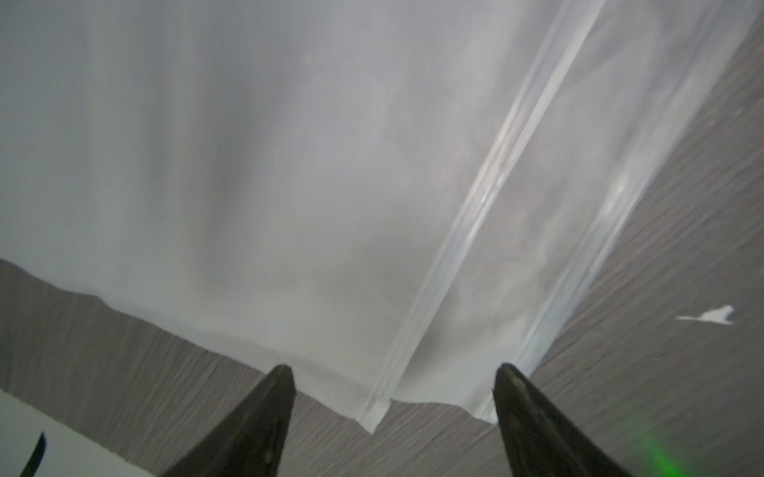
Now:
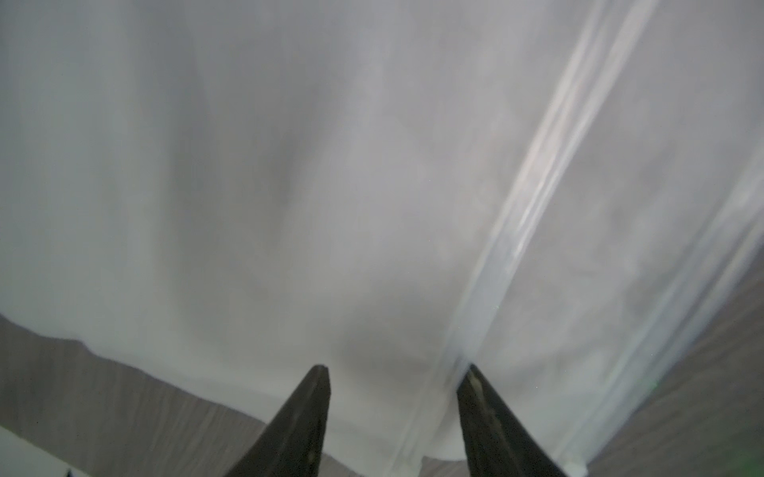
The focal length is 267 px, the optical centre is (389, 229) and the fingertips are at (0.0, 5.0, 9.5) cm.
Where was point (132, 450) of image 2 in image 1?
[128, 402]
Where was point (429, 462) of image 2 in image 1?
[397, 405]
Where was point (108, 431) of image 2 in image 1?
[106, 384]
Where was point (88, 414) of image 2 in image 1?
[89, 367]
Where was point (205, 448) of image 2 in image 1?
[202, 398]
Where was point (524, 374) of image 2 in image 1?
[470, 331]
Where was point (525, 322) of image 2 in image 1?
[472, 293]
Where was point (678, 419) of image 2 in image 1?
[572, 367]
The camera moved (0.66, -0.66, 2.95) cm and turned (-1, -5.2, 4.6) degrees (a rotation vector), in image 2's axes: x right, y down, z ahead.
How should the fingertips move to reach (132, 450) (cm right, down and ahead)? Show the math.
Match in image 1: (128, 402)
Lens distortion: small
Without the rotation = (128, 402) rotated by (1, 5.2, -4.6) degrees = (187, 400)
Disparity in x = 187 - 132 = 55 px
Pixels from centre = 187 - 389 = -202 px
Depth = (focal length * move right - pixels from centre * move ahead) / disparity = (267 * 0.66 - (-202) * 2.95) / 55 = (176.22 - (-595.9)) / 55 = 772.12 / 55 = 14.0 cm
Right of the camera ≈ -13.5 cm
Down from the camera ≈ 10.9 cm
From the fingertips = (right, down, depth) - fingertips = (-13.5, 10.9, 14.0) - (0.0, 5.0, 9.5) = (-13.5, 5.9, 4.5) cm
Between the fingers? no
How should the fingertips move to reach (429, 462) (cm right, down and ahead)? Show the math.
Match in image 1: (397, 405)
Lens distortion: small
Without the rotation = (397, 405) rotated by (1, 5.2, -4.6) degrees = (435, 398)
Disparity in y = 398 - 462 = -64 px
Pixels from centre = 398 - 229 = 169 px
Depth = (focal length * move down - pixels from centre * move ahead) / disparity = (267 * (-0.66) - 169 * 2.95) / (-64) = (-176.22 - 498.55) / (-64) = -674.77 / (-64) = 10.5 cm
Right of the camera ≈ 1.6 cm
Down from the camera ≈ 8.6 cm
From the fingertips = (right, down, depth) - fingertips = (1.6, 8.6, 10.5) - (0.0, 5.0, 9.5) = (1.6, 3.6, 1.0) cm
Between the fingers? no
